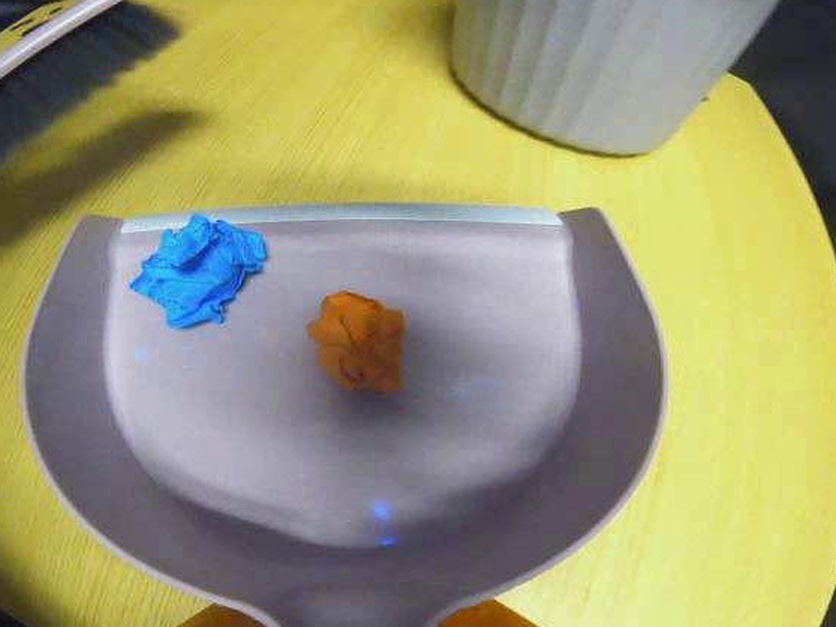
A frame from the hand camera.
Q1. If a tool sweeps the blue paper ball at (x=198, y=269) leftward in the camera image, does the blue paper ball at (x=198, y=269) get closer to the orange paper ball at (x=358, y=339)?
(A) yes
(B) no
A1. B

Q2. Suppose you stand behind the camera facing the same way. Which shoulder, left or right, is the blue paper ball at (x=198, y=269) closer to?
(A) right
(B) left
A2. B

